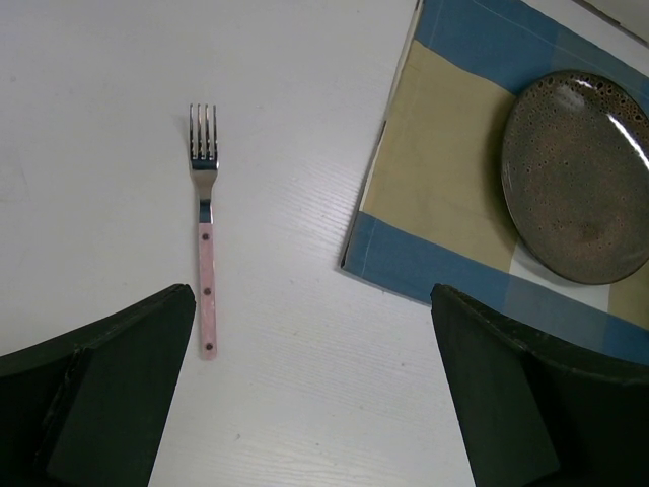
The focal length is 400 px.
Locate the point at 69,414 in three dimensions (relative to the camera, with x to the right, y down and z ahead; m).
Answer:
(-0.052, 0.033, 0.079)

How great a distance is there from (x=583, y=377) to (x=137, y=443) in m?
0.107

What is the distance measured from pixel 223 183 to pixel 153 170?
5.9 centimetres

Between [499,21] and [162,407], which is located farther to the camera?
[499,21]

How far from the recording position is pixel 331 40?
390 millimetres

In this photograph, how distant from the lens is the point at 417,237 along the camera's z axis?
0.393 m

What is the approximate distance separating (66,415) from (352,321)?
30.6cm

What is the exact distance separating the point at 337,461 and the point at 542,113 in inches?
16.60

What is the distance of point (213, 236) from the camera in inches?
13.62

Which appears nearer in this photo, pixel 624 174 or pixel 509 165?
pixel 509 165

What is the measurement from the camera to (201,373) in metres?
0.334

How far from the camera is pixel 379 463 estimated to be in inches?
14.53

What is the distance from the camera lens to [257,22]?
1.219 ft

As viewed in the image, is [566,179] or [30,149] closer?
[30,149]

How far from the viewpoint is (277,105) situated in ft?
1.215

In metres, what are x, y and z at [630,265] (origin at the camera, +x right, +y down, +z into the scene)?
(0.344, 0.018, 0.446)

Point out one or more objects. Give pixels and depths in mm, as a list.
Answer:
- dinner table (91, 91): 329 mm
- fork (207, 266): 337 mm

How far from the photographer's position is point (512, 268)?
420 millimetres
